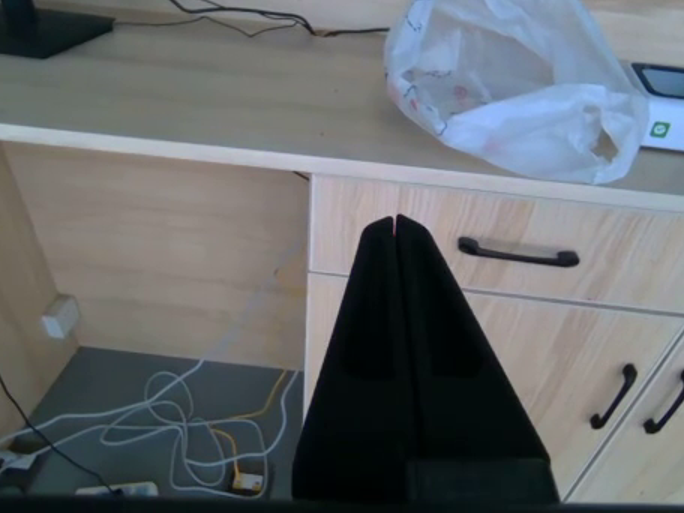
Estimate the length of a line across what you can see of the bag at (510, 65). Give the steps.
Real size ≈ 27.4 cm
Opposite edges: (400, 19), (645, 121)
Apparent size = √((645 - 400)² + (121 - 19)²) = 265 px
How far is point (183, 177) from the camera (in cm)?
110.7
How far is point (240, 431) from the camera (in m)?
1.341
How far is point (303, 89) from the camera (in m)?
0.630
